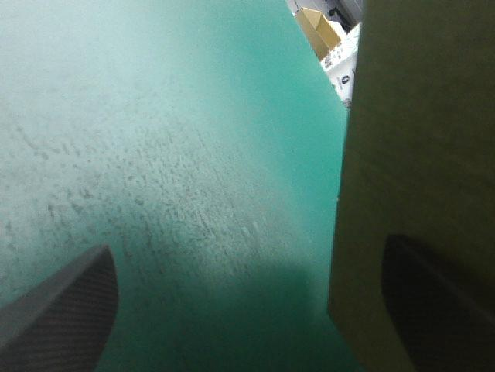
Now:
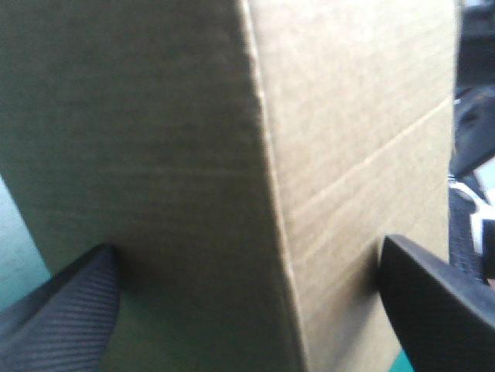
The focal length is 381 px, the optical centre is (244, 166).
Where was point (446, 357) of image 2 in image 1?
on the gripper
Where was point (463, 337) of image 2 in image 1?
on the gripper
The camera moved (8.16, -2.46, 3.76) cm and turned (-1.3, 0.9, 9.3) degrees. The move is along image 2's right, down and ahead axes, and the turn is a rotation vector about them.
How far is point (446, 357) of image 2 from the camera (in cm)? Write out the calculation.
Match in image 1: it moves with the camera, so can't triangulate
Estimated depth: about 8.5 cm
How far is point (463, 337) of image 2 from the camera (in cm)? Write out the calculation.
Match in image 1: it moves with the camera, so can't triangulate
Estimated depth: about 7.8 cm
